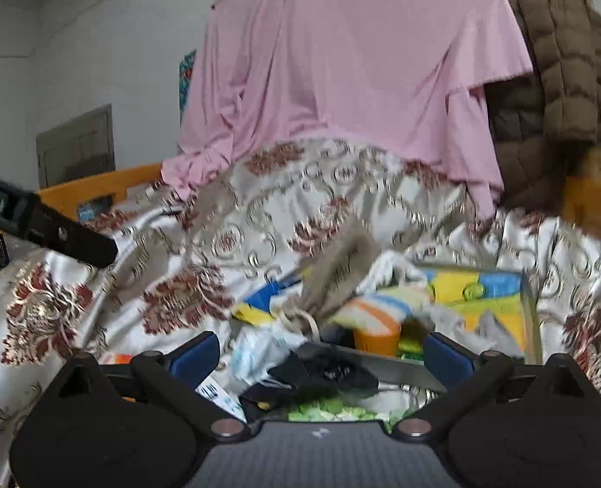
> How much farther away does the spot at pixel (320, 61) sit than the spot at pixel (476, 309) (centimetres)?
about 60.4cm
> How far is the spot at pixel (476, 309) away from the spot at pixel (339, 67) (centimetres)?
about 92.4cm
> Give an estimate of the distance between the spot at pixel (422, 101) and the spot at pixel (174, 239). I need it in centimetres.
about 86.3cm
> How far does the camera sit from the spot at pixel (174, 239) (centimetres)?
about 60.5cm
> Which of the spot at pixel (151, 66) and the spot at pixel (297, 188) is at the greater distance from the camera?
the spot at pixel (151, 66)
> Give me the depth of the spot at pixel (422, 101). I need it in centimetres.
about 93.0cm
